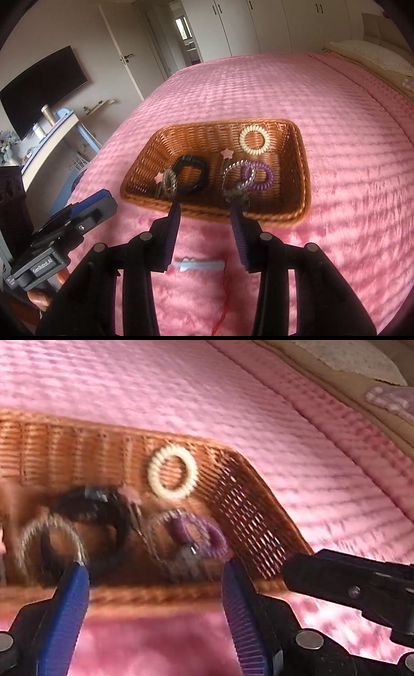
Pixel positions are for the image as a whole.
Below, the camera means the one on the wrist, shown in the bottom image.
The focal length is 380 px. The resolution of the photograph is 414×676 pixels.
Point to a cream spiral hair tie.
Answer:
(172, 473)

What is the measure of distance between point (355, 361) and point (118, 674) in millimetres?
1185

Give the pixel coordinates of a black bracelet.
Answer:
[96,516]

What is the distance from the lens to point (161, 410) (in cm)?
54.7

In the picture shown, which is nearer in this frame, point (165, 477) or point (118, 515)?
point (118, 515)

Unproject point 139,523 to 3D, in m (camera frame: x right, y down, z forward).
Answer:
(-0.056, 0.013, 0.311)

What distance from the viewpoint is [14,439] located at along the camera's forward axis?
28.2 cm

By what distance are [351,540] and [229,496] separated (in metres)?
0.22

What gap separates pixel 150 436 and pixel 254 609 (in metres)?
0.28

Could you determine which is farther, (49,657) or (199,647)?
(199,647)

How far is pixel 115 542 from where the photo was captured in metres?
0.26

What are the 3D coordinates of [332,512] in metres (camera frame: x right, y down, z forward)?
(0.187, 0.009, 0.538)

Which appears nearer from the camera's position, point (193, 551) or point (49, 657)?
point (49, 657)

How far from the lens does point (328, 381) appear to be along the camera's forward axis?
41.96 inches

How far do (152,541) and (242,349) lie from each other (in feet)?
3.38

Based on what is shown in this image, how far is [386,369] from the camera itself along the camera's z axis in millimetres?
1168

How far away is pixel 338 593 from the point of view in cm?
15.8

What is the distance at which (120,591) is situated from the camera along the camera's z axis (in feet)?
0.64

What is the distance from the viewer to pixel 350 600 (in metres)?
0.15
